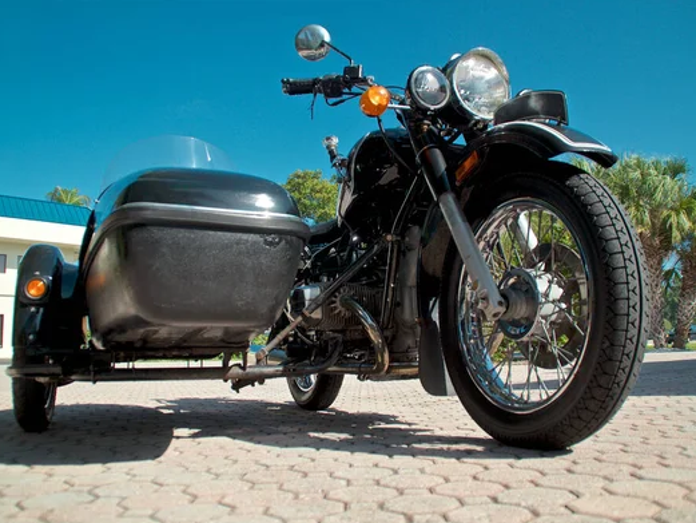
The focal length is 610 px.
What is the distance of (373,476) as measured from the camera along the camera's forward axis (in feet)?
6.77

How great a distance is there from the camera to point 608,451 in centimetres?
231

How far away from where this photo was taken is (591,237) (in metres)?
2.19

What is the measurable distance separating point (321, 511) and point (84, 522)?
0.64m

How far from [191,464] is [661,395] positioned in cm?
393

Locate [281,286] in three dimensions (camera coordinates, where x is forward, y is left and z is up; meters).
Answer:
(2.65, 0.29, -0.11)

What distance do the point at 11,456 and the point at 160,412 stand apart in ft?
6.30

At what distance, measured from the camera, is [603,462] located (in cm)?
210

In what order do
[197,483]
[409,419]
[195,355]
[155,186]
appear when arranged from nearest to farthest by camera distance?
1. [197,483]
2. [155,186]
3. [195,355]
4. [409,419]

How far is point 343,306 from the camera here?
3.39 metres

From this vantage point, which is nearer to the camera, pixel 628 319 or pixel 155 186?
pixel 628 319

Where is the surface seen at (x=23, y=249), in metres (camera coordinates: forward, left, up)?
(30.95, 16.59, 0.61)

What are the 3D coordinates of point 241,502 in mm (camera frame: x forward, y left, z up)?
(1799, 318, -715)

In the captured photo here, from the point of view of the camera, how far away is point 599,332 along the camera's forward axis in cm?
211

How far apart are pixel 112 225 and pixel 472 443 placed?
5.75ft

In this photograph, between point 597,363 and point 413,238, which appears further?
point 413,238

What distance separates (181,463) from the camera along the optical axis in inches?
95.9

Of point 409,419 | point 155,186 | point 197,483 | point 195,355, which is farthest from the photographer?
point 409,419

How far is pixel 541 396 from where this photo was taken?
8.18 ft

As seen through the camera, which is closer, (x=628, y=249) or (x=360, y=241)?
(x=628, y=249)

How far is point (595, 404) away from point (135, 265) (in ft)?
5.80

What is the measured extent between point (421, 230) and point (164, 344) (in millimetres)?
1397

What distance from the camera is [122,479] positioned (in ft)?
7.08
